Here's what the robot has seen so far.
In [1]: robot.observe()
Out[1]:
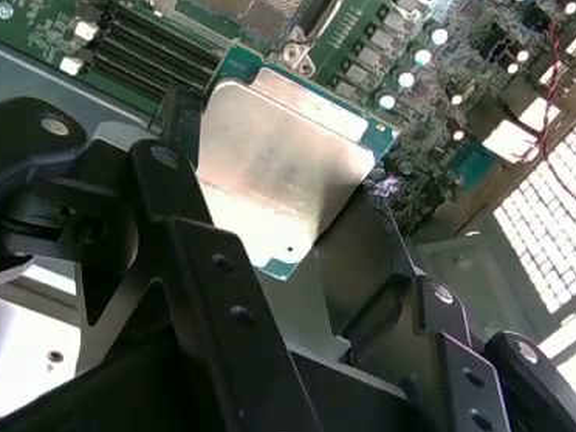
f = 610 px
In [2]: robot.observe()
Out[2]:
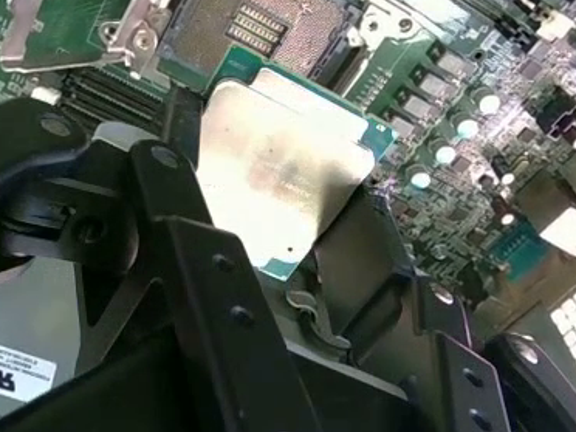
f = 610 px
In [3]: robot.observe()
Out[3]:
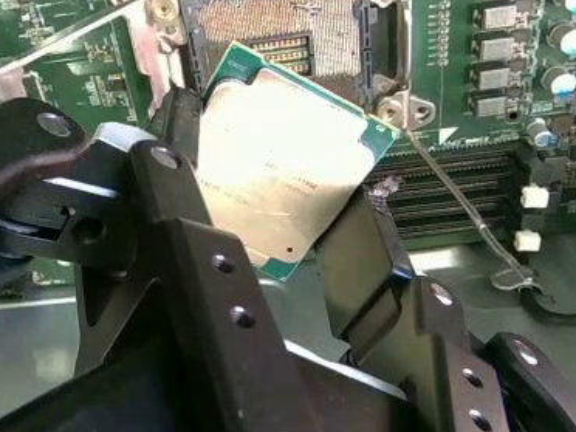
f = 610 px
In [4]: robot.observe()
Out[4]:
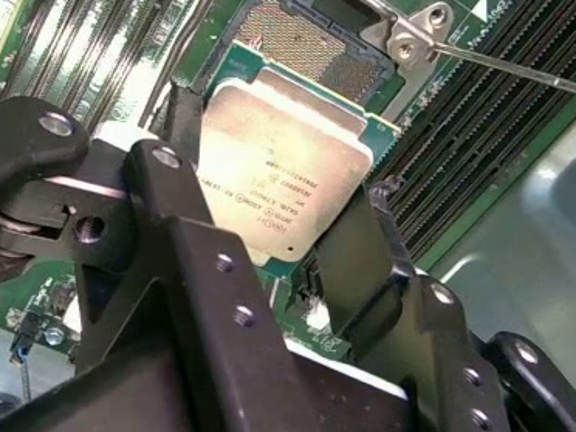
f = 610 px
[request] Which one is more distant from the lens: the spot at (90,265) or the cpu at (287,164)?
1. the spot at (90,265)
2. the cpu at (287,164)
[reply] 2
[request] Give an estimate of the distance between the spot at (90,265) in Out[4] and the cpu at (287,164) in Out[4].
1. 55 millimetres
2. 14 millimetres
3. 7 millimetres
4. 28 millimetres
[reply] 1
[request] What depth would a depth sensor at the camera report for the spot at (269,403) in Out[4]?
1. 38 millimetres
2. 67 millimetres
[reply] 2
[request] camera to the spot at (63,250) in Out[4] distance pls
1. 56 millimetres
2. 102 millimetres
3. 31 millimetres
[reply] 2
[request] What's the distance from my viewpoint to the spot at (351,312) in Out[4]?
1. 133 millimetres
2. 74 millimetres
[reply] 1
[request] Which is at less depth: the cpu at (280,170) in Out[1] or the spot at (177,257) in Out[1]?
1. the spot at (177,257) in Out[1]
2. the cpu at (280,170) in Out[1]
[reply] 1
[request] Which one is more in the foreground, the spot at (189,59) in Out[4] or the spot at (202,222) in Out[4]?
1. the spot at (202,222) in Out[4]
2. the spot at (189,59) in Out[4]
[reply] 1
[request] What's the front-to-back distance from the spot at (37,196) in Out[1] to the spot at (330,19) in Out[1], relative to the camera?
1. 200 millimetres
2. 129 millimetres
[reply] 1
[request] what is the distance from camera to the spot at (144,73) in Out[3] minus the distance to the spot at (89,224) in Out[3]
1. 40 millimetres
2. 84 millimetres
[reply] 2
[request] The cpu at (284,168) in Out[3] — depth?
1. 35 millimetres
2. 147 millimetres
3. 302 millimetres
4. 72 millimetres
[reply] 2
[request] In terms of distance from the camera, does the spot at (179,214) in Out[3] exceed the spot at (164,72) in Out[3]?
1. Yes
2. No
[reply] 2
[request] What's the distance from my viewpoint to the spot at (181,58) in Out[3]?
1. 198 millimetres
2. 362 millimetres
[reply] 1
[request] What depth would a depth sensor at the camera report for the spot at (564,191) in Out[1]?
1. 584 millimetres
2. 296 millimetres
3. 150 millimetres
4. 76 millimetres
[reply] 2
